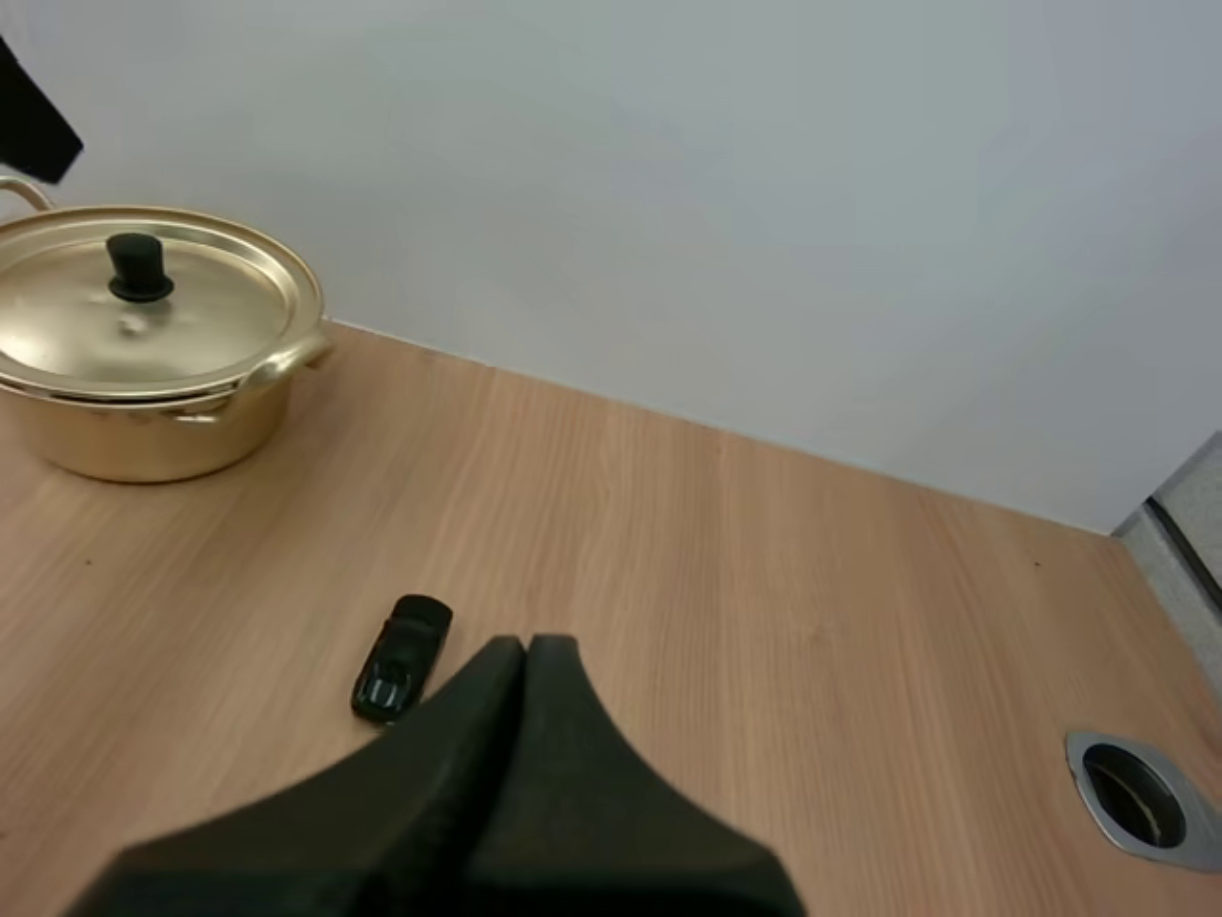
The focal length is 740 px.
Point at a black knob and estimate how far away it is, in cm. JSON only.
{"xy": [138, 281], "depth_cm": 35.5}
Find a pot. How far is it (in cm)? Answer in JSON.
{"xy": [159, 329], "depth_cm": 35.1}
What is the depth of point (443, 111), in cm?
41.6
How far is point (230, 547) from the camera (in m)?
0.362
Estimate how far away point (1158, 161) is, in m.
0.397
